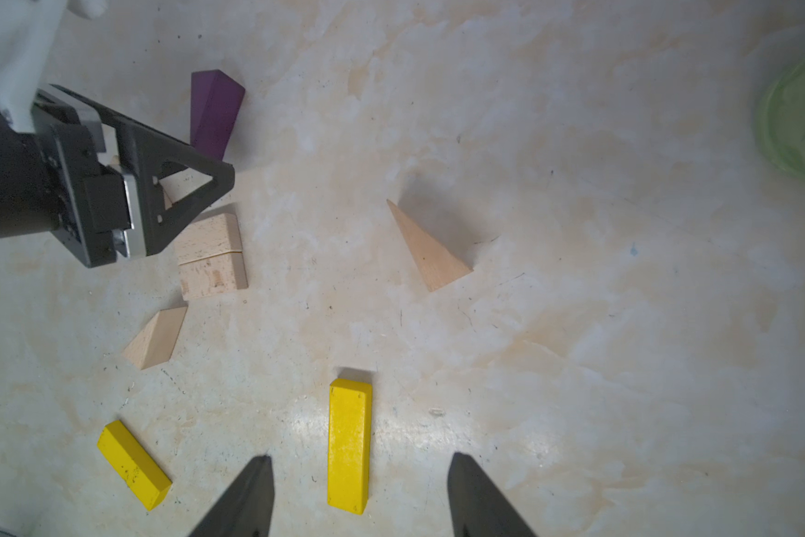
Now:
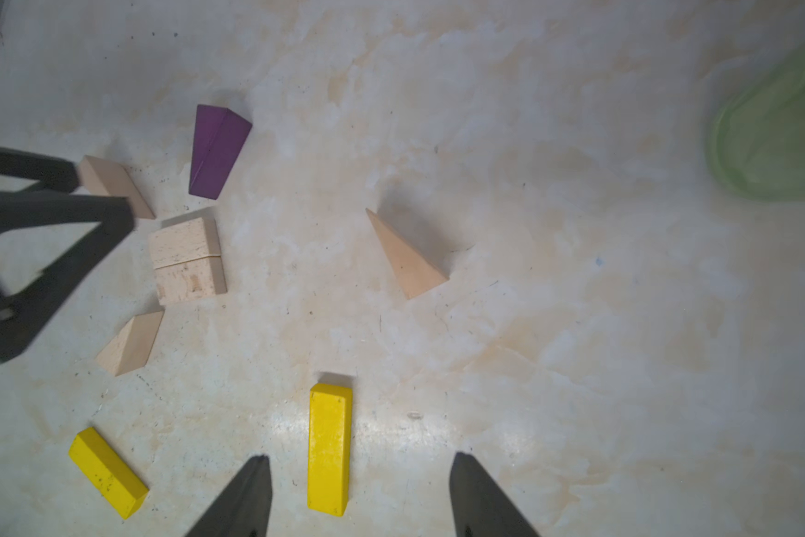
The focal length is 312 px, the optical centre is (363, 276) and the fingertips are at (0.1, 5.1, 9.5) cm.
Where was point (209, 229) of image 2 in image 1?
[231, 225]
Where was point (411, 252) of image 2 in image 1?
[434, 243]
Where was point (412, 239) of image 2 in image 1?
[434, 230]
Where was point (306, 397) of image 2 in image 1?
[325, 392]
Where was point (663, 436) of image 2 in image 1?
[707, 438]
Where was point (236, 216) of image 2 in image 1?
[257, 212]
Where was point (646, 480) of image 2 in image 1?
[688, 485]
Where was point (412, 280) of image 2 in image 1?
[435, 272]
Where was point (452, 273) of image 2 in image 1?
[476, 265]
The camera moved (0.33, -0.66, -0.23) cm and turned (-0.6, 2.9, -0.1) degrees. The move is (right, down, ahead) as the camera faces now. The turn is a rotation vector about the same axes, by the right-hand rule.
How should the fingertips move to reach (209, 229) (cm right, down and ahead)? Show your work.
In image 1: (231, 225)
Lens distortion: small, but non-square pixels can throw off triangulation
Estimated depth ≈ 24.9 cm
Right of the camera ≈ -12.3 cm
Down from the camera ≈ -3.5 cm
From the fingertips = (right, down, depth) - fingertips = (-12.3, -3.5, 24.9) - (0.1, 5.1, 9.5) = (-12.4, -8.6, 15.4) cm
Would closing now pinch that exact spot? no
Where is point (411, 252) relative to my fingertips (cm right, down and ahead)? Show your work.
In image 1: (434, 243)
Lens distortion: small, but non-square pixels can throw off triangulation
Estimated depth ≈ 18.6 cm
Right of the camera = (x - centre x) · depth / focal length = (411 - 363) · 18.6 / 312 = 2.9 cm
Down from the camera = (y - centre y) · depth / focal length = (252 - 276) · 18.6 / 312 = -1.4 cm
From the fingertips = (right, down, depth) - fingertips = (2.9, -1.4, 18.6) - (0.1, 5.1, 9.5) = (2.8, -6.5, 9.1) cm
Would closing now pinch that exact spot? no
